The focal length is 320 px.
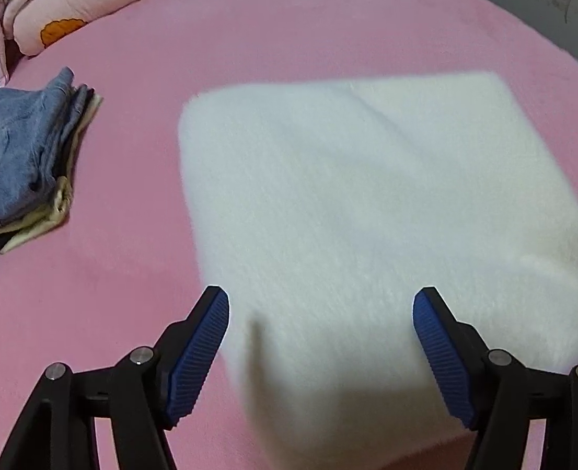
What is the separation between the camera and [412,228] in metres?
0.191

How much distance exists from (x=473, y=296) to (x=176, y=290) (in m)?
0.219

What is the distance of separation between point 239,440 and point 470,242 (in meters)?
0.201

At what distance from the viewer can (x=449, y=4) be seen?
48.1cm

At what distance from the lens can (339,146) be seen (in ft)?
0.748

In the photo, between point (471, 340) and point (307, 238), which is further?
point (307, 238)

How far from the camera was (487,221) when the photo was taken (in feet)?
0.618

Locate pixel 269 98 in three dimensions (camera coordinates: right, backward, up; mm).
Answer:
(-18, -261, 117)

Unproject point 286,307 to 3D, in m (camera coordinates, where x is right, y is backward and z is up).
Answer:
(-0.002, -0.171, -0.039)

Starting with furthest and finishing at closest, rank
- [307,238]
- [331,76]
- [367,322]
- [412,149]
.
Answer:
[331,76]
[412,149]
[307,238]
[367,322]

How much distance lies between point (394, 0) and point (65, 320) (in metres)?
0.748

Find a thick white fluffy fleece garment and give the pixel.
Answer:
(371, 211)

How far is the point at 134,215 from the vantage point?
30.3 centimetres

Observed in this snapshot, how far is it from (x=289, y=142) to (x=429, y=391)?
0.614 ft

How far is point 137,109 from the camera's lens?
0.406 meters

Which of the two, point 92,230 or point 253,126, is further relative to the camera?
point 92,230

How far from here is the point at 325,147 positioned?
0.750ft

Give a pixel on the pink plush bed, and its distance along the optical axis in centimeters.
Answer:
(319, 23), 46.9 centimeters

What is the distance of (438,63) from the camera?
367 millimetres
